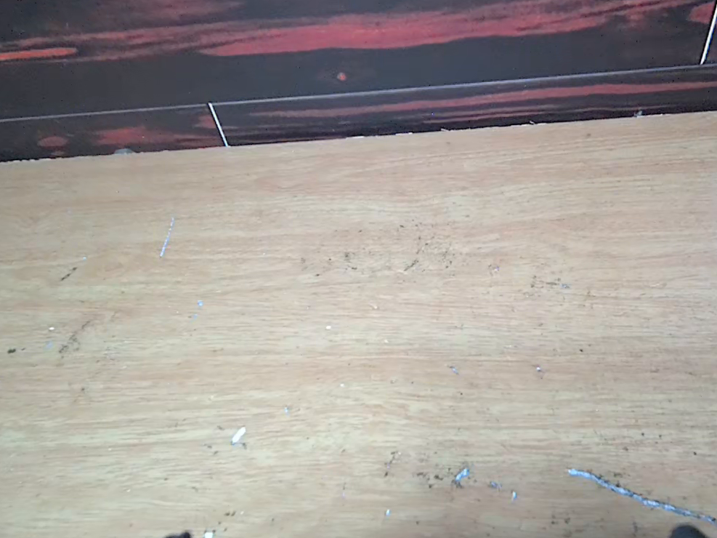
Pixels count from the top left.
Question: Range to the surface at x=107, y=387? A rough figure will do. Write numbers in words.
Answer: twenty-eight centimetres

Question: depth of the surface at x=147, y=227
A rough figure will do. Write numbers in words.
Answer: forty-one centimetres

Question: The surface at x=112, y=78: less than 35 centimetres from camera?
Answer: no

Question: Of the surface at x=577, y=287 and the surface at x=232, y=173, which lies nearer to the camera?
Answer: the surface at x=577, y=287

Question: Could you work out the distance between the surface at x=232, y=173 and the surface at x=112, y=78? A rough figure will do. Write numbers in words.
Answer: fifteen centimetres

